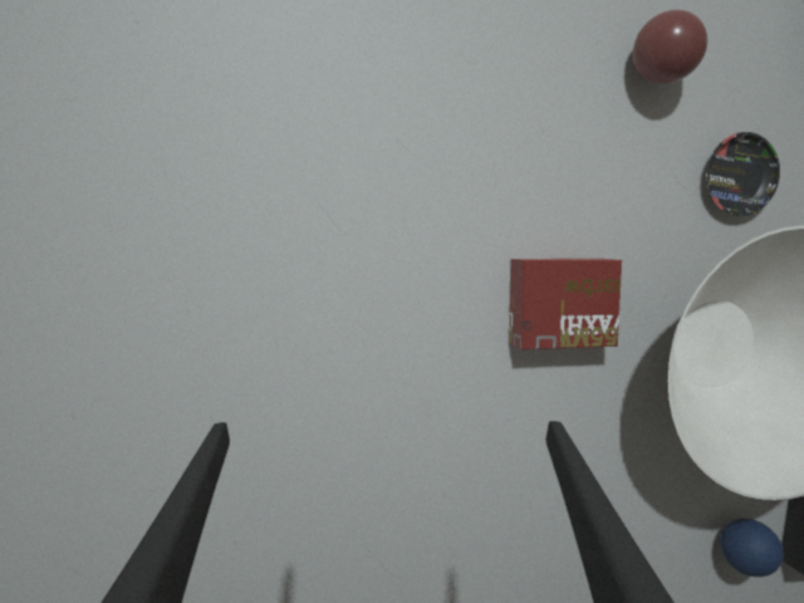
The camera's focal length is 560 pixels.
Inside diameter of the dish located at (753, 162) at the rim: 53 millimeters
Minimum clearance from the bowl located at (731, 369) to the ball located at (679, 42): 110 millimeters
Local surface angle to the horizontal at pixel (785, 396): 53 degrees
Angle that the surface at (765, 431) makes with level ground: 53 degrees
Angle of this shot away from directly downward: 12 degrees
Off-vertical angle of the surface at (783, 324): 37 degrees
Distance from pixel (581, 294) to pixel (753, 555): 229 millimeters
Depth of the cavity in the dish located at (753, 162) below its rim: 7 millimeters
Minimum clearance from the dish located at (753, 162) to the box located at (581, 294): 84 millimeters
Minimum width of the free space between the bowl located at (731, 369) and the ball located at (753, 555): 63 millimeters
